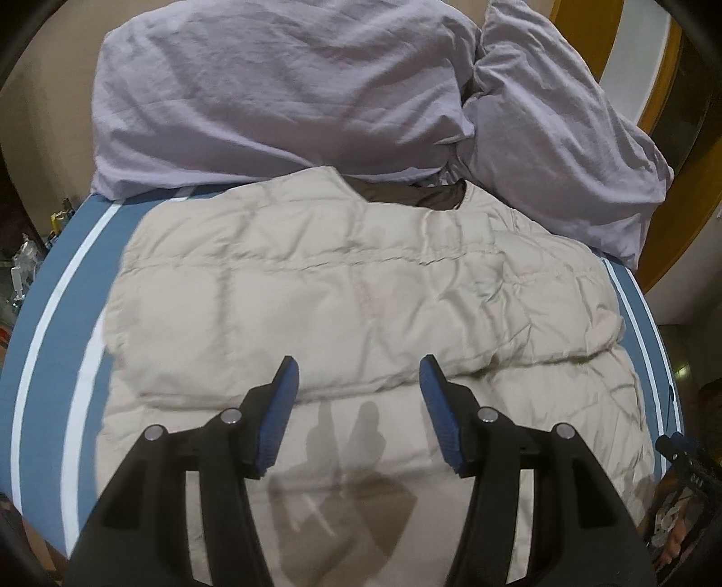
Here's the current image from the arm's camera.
| depth to the point at column 257, row 195 | 293mm |
| depth to the point at column 185, row 111 | 240mm |
| dist the point at column 185, row 111 to the point at column 257, row 195 | 162mm |
